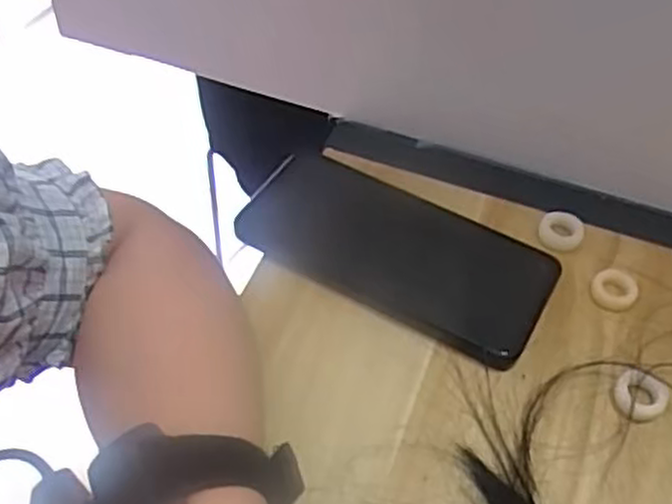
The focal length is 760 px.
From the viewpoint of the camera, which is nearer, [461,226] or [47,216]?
[47,216]

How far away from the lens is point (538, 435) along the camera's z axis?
340 millimetres

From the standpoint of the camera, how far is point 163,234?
36.0 cm

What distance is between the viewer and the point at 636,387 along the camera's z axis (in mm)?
353

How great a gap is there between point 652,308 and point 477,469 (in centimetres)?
13.3

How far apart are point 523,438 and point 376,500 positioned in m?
0.072

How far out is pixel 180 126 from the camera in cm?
184.8

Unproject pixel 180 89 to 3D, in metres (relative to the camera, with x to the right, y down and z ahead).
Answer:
(-0.361, -0.379, 1.771)

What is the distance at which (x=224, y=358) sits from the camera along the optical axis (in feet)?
1.126

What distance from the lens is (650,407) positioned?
34.6 centimetres

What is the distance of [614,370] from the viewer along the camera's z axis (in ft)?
1.174

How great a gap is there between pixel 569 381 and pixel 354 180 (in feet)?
0.529

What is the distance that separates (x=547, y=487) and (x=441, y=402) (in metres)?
0.057

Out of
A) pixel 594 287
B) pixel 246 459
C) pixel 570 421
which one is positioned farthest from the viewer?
pixel 594 287

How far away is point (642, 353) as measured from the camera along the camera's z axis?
0.368m

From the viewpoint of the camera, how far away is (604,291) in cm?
39.0

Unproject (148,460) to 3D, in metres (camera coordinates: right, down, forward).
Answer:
(-0.061, 0.068, 0.248)

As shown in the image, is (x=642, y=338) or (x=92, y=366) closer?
(x=92, y=366)

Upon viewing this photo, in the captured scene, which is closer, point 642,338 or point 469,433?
point 469,433

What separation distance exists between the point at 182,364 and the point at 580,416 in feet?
0.595

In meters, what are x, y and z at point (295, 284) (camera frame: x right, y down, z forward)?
(-0.021, 0.016, 0.387)

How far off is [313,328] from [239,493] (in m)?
0.134

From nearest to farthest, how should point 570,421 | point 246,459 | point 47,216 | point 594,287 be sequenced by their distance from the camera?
point 246,459
point 47,216
point 570,421
point 594,287
